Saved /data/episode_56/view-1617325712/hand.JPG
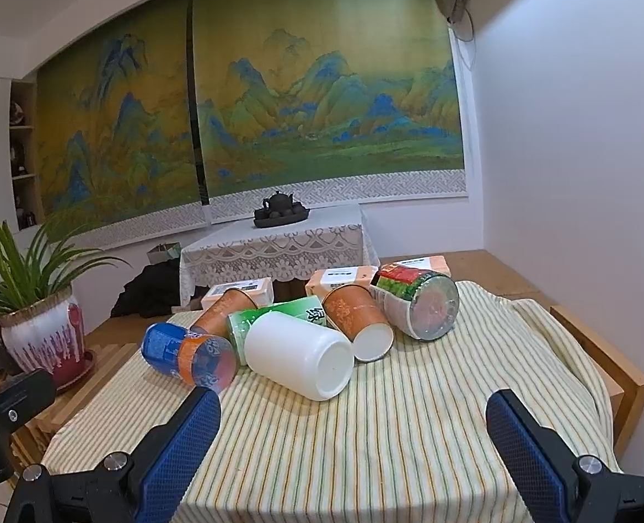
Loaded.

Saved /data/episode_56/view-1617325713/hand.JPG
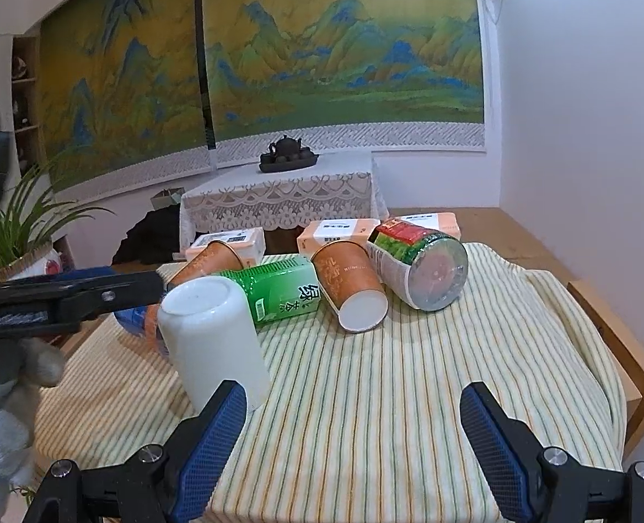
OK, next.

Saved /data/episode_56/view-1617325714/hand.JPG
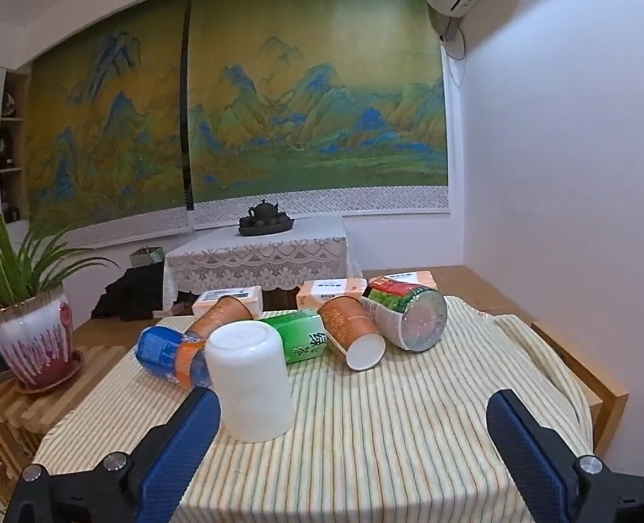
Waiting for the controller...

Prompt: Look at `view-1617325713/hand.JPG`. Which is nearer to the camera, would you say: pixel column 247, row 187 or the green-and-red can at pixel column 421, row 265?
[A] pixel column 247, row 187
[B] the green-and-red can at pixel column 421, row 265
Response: B

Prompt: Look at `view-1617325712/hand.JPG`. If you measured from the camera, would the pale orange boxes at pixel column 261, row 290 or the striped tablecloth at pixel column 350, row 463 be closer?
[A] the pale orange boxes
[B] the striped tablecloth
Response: B

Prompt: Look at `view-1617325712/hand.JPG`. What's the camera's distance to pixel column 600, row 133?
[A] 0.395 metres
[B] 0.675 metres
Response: B

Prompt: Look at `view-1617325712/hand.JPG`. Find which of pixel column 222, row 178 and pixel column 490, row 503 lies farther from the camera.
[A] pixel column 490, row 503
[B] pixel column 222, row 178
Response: B

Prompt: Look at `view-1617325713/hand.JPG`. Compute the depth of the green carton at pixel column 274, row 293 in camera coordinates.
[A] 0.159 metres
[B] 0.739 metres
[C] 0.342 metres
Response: C

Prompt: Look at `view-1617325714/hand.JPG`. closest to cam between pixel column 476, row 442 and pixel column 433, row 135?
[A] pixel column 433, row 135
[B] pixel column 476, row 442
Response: B

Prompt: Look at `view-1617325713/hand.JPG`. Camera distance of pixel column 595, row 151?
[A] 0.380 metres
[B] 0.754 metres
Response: B

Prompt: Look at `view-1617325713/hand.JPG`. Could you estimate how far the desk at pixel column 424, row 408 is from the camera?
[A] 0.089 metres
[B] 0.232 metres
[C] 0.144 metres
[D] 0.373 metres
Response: B

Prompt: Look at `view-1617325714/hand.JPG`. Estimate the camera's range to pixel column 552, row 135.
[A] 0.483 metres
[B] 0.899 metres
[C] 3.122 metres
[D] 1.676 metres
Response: B

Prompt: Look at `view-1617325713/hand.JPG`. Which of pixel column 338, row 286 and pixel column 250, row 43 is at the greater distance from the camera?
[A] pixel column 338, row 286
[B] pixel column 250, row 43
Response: B

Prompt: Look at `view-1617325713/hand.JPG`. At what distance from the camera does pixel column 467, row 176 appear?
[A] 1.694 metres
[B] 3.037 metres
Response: A

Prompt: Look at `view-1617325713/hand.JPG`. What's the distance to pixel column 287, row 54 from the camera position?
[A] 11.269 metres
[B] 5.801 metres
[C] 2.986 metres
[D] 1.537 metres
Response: D

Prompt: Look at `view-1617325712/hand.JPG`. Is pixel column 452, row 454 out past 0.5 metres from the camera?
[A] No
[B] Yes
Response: A

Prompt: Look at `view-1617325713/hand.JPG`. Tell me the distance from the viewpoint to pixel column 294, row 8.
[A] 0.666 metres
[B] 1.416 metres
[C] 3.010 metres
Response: B

